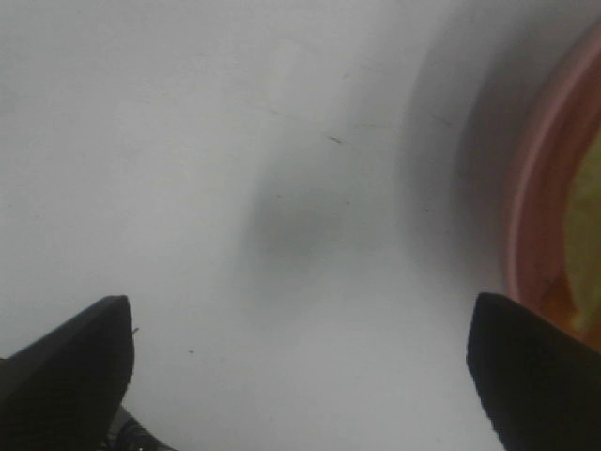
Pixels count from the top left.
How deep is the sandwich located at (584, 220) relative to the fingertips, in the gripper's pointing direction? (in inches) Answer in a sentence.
The along-axis distance from the fingertips to the sandwich located at (584, 220) works out to 2.3 in.
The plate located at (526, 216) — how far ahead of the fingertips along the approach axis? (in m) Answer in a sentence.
In the pointing direction, the distance still to close between the jaws and the plate located at (526, 216) is 0.068 m.
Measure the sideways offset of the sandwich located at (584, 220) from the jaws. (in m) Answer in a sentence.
Taken left-right from the claw, the sandwich located at (584, 220) is located 0.107 m right.
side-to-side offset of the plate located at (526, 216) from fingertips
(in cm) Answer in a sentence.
Compared with the fingertips, the plate located at (526, 216) sits off to the side by 9.0 cm right.
